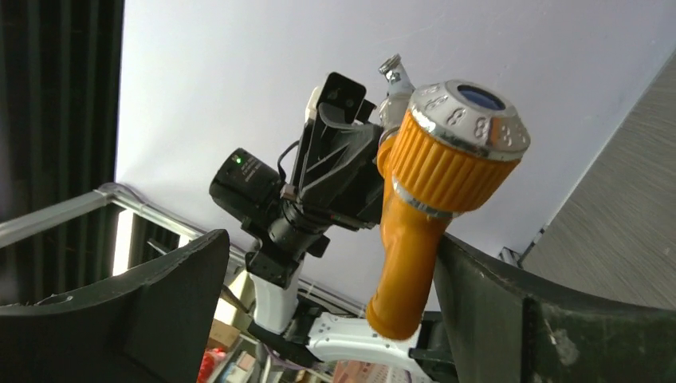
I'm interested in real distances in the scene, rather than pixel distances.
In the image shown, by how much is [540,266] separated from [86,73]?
263.2 centimetres

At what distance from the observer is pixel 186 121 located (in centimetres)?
77.8

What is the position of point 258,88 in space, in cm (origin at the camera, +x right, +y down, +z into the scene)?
(-15.4, -21.9, 70.7)

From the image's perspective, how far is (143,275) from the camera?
3.66 inches

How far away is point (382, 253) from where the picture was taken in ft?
2.526

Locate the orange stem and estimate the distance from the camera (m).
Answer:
(410,263), 0.122 m

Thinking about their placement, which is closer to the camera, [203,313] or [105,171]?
[203,313]

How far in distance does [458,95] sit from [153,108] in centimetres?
83.8

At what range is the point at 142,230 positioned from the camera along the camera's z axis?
3.070 meters

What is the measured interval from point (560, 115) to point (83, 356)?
0.703m

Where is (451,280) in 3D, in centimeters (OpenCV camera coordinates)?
(4.2, 3.0, 12.3)

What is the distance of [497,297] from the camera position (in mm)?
88

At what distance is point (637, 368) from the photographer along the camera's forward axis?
0.052m

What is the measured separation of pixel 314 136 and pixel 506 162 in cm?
19.2

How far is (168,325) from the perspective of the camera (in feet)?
0.317

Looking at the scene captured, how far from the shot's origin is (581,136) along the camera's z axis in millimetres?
589

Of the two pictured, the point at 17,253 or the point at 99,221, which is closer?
the point at 17,253

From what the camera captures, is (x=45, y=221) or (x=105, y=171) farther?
(x=105, y=171)
